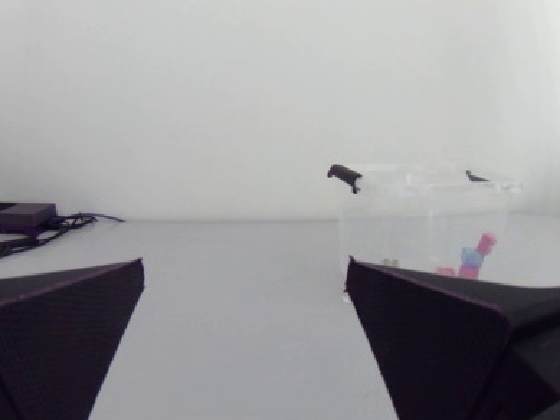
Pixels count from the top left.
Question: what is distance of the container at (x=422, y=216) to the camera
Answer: 39.5 centimeters

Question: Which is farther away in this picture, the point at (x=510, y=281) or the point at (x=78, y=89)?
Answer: the point at (x=78, y=89)

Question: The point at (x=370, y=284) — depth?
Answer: 9.4 centimeters

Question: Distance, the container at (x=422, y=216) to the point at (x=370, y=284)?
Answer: 34.0 centimeters

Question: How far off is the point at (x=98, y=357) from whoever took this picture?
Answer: 6.8 centimeters

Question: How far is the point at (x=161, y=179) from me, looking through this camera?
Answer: 76.8 centimeters

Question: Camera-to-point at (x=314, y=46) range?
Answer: 71.1 centimeters

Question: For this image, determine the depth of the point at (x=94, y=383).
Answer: 6.5 centimeters

